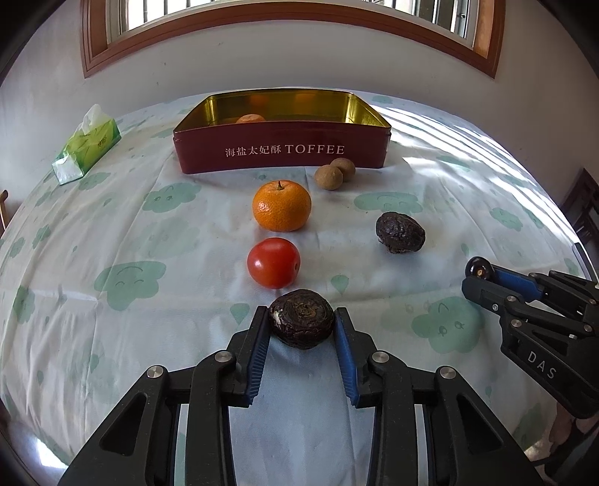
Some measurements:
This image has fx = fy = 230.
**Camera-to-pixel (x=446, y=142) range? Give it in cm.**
33.9 cm.

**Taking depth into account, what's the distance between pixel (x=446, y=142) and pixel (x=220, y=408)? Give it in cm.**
48.6 cm.

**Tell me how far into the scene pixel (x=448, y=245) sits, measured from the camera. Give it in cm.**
17.2 cm.

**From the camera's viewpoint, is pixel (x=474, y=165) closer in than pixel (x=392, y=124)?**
Yes.

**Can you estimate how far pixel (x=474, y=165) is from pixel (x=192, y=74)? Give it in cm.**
78.9 cm.

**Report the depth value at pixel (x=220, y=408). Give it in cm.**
5.1 cm.

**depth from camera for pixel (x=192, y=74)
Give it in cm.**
50.0 cm.

